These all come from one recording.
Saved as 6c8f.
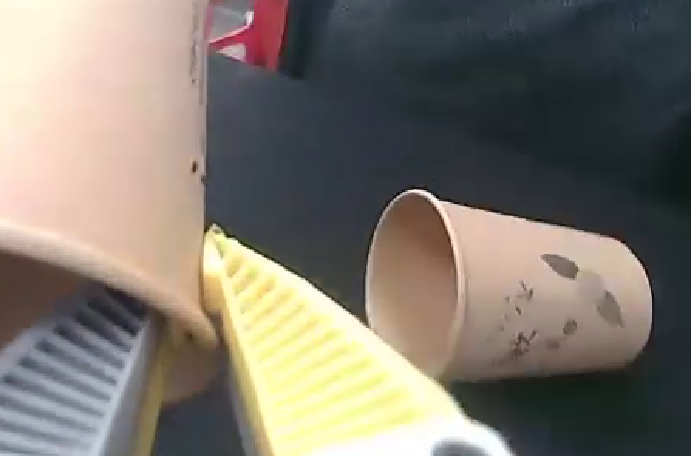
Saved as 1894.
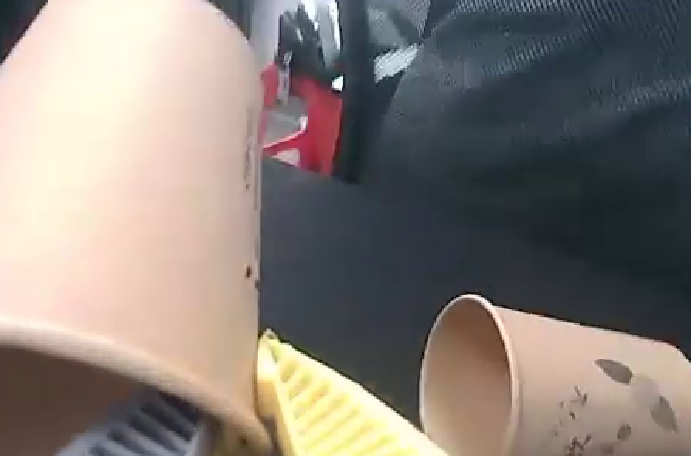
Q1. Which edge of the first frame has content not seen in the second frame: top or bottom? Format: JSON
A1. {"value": "bottom"}

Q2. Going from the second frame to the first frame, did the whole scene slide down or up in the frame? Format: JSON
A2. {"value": "up"}

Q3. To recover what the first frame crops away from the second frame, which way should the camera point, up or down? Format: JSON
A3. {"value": "up"}

